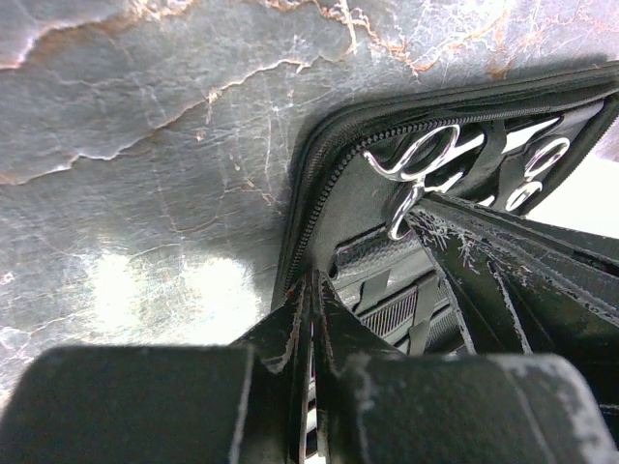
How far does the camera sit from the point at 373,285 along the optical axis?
0.612ft

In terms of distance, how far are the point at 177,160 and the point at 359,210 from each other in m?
0.071

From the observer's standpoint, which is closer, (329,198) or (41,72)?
(41,72)

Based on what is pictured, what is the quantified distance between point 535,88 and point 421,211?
0.254ft

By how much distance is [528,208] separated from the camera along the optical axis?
0.845 ft

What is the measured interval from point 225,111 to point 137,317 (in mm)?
70

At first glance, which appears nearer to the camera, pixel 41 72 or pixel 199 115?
pixel 41 72

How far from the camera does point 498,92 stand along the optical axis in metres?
0.146

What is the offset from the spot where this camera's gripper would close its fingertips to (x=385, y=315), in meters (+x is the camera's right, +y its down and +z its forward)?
(0.041, 0.027, 0.062)

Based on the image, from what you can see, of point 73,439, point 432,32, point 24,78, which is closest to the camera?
point 73,439

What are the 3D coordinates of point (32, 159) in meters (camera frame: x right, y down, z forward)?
(-0.052, -0.014, 0.068)

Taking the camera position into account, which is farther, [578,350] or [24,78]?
[578,350]

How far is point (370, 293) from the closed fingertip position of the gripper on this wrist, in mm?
52

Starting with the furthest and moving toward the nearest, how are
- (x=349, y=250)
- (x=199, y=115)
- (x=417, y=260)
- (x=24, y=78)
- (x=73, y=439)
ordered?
(x=417, y=260)
(x=349, y=250)
(x=199, y=115)
(x=24, y=78)
(x=73, y=439)

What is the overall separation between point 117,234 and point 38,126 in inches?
1.23

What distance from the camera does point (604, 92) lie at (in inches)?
7.31

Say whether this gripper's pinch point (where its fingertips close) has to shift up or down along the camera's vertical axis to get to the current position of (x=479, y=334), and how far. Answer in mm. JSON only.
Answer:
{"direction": "down", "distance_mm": 19}

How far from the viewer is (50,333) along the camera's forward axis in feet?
0.323

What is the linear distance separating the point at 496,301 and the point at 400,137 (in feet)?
0.215

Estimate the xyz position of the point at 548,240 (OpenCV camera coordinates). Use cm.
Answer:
(7.6, 0.2, 12.2)

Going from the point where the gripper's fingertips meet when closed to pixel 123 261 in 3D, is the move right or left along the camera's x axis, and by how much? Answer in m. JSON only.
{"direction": "left", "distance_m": 0.048}

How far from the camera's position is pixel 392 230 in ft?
0.516

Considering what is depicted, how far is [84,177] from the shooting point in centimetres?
7.6

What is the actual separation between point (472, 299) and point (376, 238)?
44mm

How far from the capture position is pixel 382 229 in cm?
15.9

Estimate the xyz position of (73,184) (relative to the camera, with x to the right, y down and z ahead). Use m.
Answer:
(-0.049, -0.010, 0.076)

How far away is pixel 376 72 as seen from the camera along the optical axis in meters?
0.106
